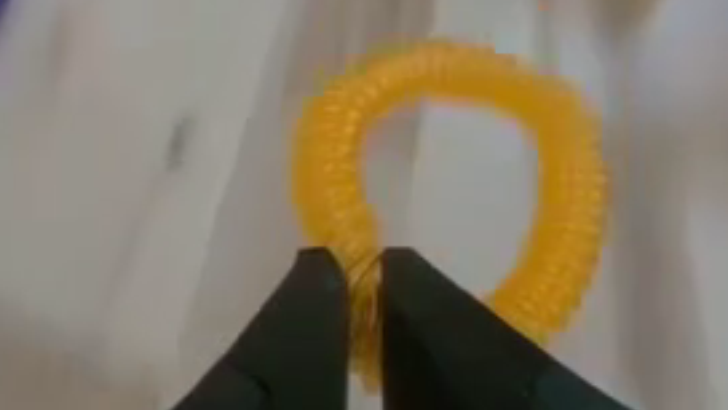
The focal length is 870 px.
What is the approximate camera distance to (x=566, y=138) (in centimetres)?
13.3

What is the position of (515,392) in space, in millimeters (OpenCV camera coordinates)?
(12, 15, 71)

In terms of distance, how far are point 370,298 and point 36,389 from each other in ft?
0.238

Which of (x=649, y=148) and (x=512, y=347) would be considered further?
(x=649, y=148)

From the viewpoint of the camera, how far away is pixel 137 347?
153 millimetres

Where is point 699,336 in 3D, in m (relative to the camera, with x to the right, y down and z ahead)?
(0.086, 0.033, 0.235)

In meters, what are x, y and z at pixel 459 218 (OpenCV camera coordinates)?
(0.022, 0.003, 0.212)

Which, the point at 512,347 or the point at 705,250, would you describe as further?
the point at 705,250

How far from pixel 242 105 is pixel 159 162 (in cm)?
2.8

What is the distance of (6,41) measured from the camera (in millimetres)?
169

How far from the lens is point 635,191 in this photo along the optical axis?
254mm

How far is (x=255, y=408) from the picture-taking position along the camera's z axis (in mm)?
67

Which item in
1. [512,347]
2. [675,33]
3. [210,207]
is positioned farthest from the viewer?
[675,33]

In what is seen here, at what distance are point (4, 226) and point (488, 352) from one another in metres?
0.104

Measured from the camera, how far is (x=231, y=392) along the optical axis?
0.229 feet

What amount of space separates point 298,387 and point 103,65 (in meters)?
0.127

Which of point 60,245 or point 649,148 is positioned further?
point 649,148

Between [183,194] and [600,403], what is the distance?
11.8cm

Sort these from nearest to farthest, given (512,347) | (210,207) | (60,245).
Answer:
(512,347)
(60,245)
(210,207)

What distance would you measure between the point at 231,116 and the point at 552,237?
0.089m

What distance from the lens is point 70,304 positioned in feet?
0.492

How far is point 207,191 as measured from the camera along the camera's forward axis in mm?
177

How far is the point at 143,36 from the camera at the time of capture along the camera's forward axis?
18.9 cm
